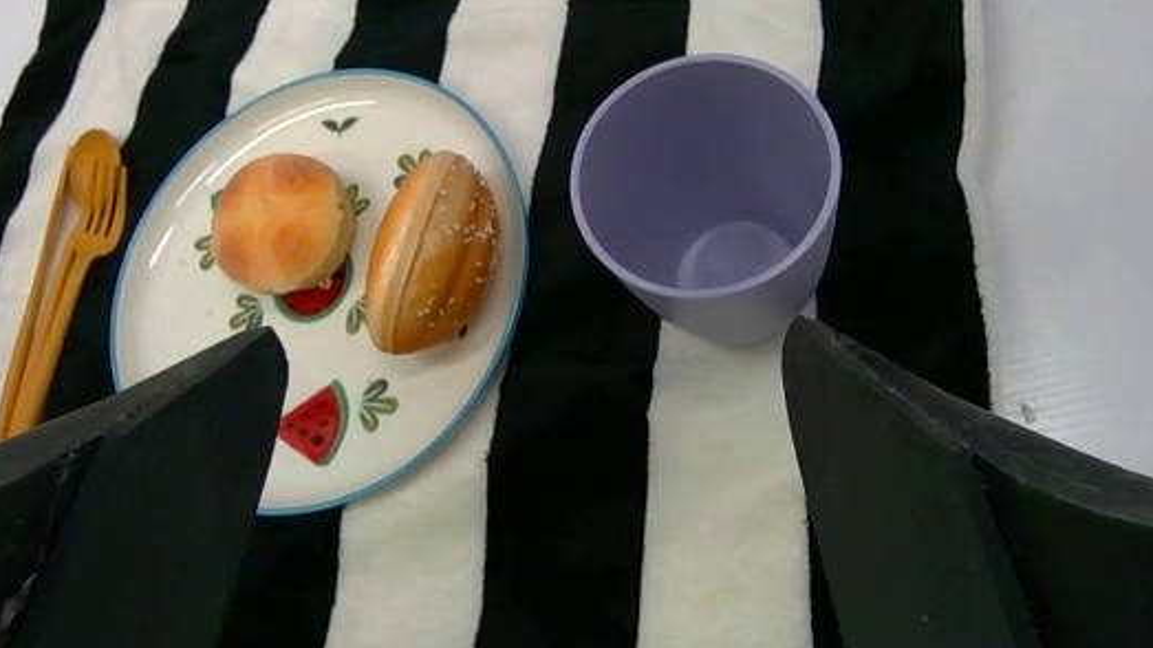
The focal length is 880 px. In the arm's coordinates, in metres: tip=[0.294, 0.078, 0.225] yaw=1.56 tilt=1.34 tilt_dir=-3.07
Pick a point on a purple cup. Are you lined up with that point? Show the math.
Purple cup: at (710, 195)
Going straight down, the gripper lands at: (710, 506)
Error right in the image ≈ 0.013 m
Error up in the image ≈ 0.109 m
Image right, in the arm's axes = (cos(yaw), sin(yaw)) = (cos(1.56), sin(1.56)) = (0.011, 1.000)
Image up, in the arm's axes = (-sin(yaw), cos(yaw)) = (-1.000, 0.011)
Move = error right × image right + error up × image up = 0.013 × (0.011, 1.000) + 0.109 × (-1.000, 0.011) = (-0.109, 0.014) m
New position = tip + move = (0.294, 0.078) + (-0.109, 0.014) = (0.185, 0.092) m
Distance to move = √((-0.109)² + 0.014²) = 0.110 m
Lined up (within 0.02 m)? 0.110 ≥ 0.02, so no
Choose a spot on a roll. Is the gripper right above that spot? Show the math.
Roll: at (430, 252)
Going straight down, the gripper lands at: (710, 506)
Error right in the image ≈ -0.089 m
Error up in the image ≈ 0.088 m
Image right, in the arm's axes = (cos(yaw), sin(yaw)) = (cos(1.56), sin(1.56)) = (0.011, 1.000)
Image up, in the arm's axes = (-sin(yaw), cos(yaw)) = (-1.000, 0.011)
Move = error right × image right + error up × image up = -0.089 × (0.011, 1.000) + 0.088 × (-1.000, 0.011) = (-0.089, -0.088) m
New position = tip + move = (0.294, 0.078) + (-0.089, -0.088) = (0.205, -0.010) m
Distance to move = √((-0.089)² + (-0.088)²) = 0.125 m
Lined up (within 0.02 m)? 0.125 ≥ 0.02, so no
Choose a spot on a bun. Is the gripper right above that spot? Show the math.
Bun: at (283, 221)
Going straight down, the gripper lands at: (710, 506)
Error right in the image ≈ -0.163 m
Error up in the image ≈ 0.117 m
Image right, in the arm's axes = (cos(yaw), sin(yaw)) = (cos(1.56), sin(1.56)) = (0.011, 1.000)
Image up, in the arm's axes = (-sin(yaw), cos(yaw)) = (-1.000, 0.011)
Move = error right × image right + error up × image up = -0.163 × (0.011, 1.000) + 0.117 × (-1.000, 0.011) = (-0.119, -0.162) m
New position = tip + move = (0.294, 0.078) + (-0.119, -0.162) = (0.175, -0.084) m
Distance to move = √((-0.119)² + (-0.162)²) = 0.201 m
Lined up (within 0.02 m)? 0.201 ≥ 0.02, so no
